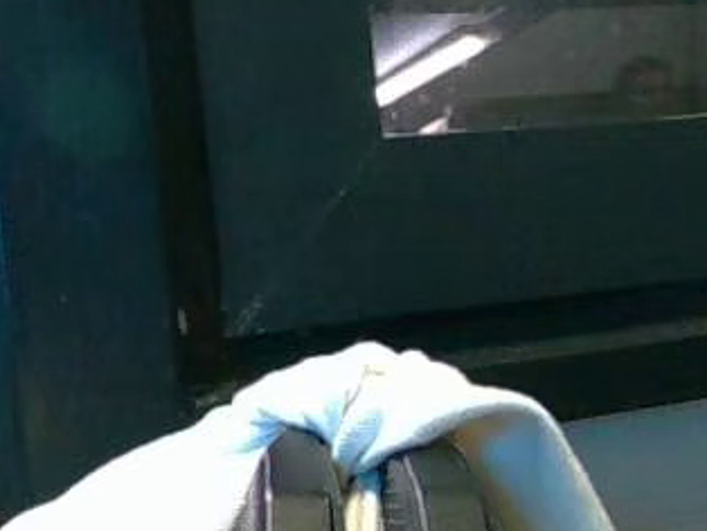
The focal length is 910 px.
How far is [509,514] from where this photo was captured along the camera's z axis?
101mm

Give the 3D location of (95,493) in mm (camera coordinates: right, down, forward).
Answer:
(-33, 29, 112)

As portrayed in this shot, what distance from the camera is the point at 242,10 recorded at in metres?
0.21

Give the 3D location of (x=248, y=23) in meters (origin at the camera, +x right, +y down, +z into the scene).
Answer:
(-0.025, -0.056, 0.212)

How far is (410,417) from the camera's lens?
0.322 feet

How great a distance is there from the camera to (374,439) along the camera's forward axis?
0.320 feet

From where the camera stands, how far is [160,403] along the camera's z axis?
0.19 meters

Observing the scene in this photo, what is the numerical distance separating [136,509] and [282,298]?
100 millimetres

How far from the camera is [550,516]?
3.98 inches

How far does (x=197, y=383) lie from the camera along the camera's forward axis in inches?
7.54

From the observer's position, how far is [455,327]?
9.04 inches

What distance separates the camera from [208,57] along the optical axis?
0.21 metres

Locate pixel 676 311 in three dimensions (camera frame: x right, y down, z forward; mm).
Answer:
(92, 14, 270)
